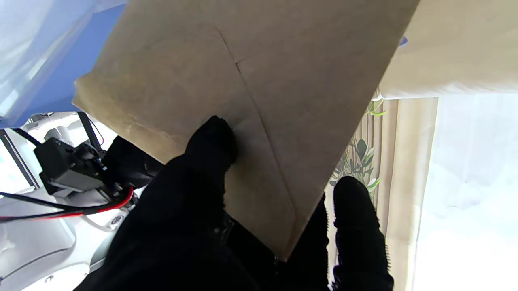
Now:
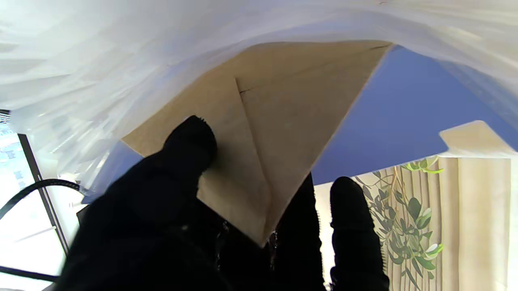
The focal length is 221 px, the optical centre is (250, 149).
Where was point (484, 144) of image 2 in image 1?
[419, 84]
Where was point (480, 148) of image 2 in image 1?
[416, 88]
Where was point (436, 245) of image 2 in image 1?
[375, 179]
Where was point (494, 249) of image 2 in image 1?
[416, 178]
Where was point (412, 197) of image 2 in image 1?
[360, 139]
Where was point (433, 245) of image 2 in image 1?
[373, 179]
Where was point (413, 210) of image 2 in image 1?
[360, 150]
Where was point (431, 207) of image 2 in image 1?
[374, 146]
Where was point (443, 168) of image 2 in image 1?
[386, 110]
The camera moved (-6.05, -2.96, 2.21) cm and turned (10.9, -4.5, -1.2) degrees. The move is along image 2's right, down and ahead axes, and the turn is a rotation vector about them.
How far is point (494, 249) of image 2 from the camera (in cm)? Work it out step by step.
Same point in image 1: (416, 178)
Lens distortion: too large to triangulate
Depth ≈ 39.5 cm
